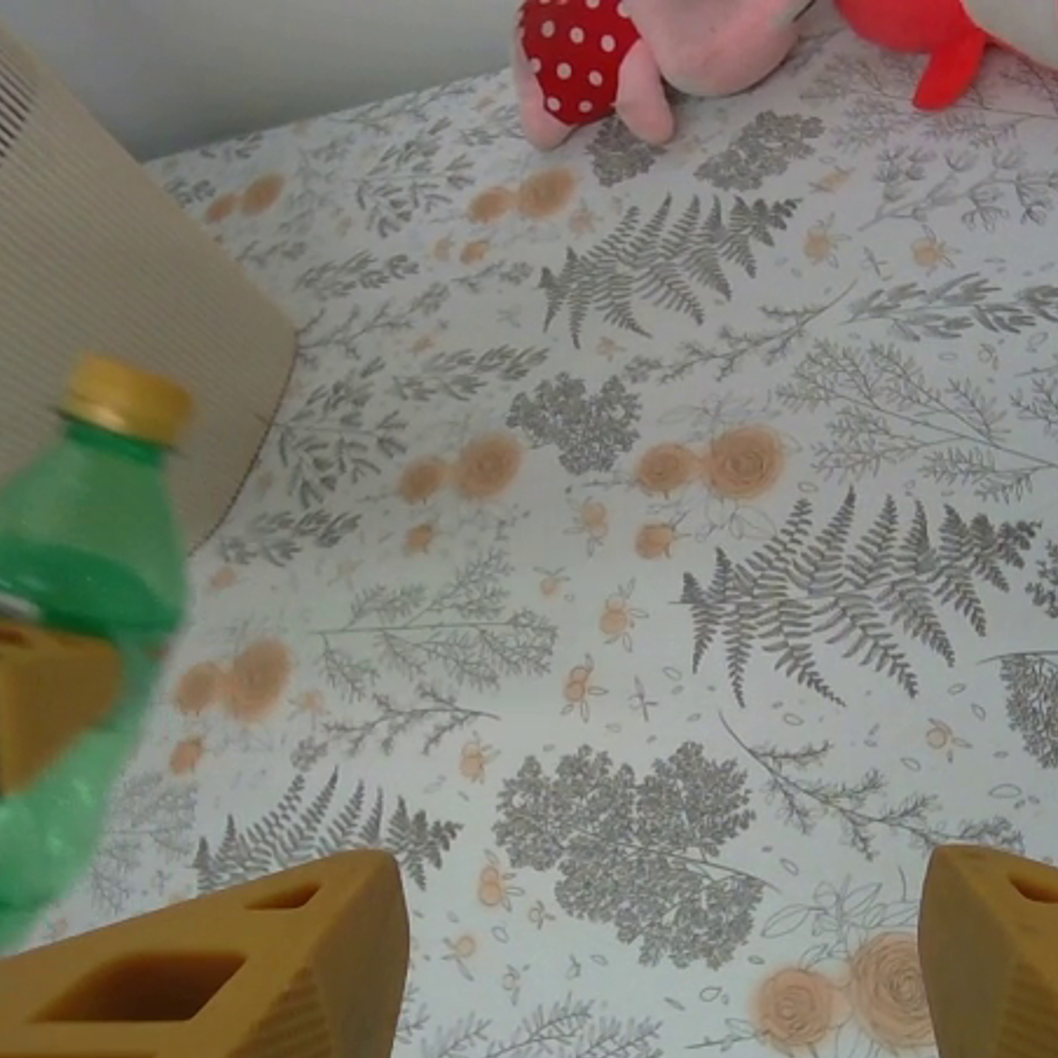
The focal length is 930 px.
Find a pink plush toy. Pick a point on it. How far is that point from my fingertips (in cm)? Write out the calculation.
Where the fingertips would meet: pixel (663, 895), depth ≈ 9.4 cm
Pink plush toy: pixel (595, 59), depth ≈ 53.6 cm
Ahead = object depth − fingertip depth = 53.6 − 9.4 = 44.2 cm
Right of the fingertips ≈ -3.7 cm
Down from the fingertips ≈ -32.6 cm
Distance = √(ahead² + right² + down²) = √(44.2² + (-3.7)² + (-32.6)²) = 55.0 cm
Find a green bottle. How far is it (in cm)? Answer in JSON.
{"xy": [76, 544], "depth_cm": 23.4}
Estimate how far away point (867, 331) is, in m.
0.452
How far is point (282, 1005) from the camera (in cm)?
6.6
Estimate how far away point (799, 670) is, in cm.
39.6
